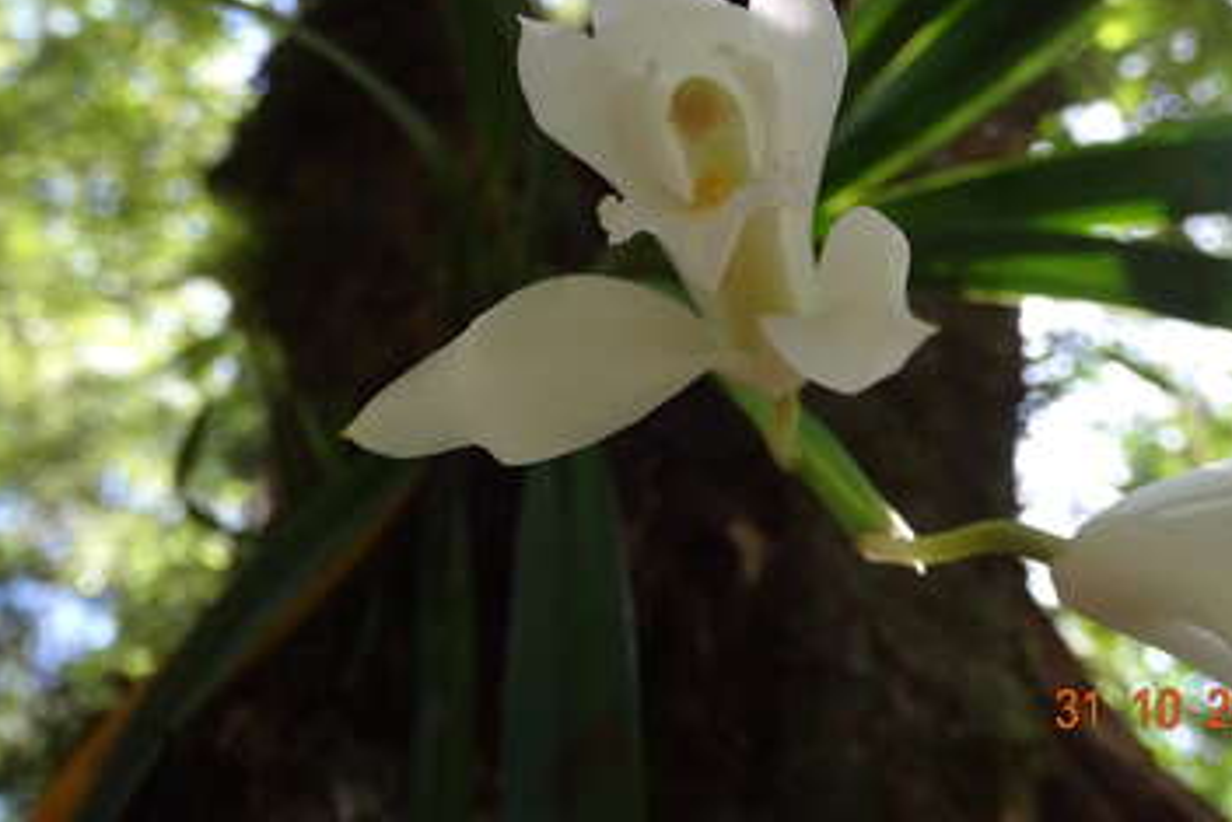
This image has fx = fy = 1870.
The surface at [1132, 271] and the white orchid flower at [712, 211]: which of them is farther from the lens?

the surface at [1132, 271]

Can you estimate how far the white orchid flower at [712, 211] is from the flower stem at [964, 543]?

4.9 centimeters

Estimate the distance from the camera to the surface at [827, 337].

17.9 centimeters

